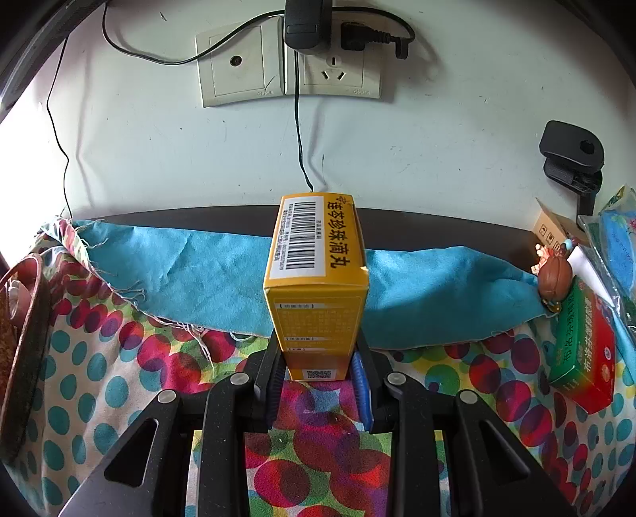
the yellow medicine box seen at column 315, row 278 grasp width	3 centimeters
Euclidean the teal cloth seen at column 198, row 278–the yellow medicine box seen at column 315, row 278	14 centimeters
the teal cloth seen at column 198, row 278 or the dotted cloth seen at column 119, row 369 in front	The dotted cloth
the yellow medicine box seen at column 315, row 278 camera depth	7 centimeters
